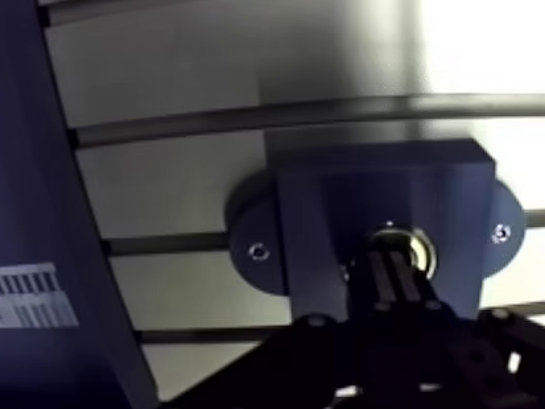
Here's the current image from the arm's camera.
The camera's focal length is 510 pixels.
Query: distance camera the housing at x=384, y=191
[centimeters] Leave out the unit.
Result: 16.5
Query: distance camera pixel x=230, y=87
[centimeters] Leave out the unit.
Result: 17.6
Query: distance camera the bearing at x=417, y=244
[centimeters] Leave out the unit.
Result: 17.1
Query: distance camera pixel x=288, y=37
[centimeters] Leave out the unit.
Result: 16.7
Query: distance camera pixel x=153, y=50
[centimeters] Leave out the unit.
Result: 17.1
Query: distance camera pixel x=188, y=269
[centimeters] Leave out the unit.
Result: 21.2
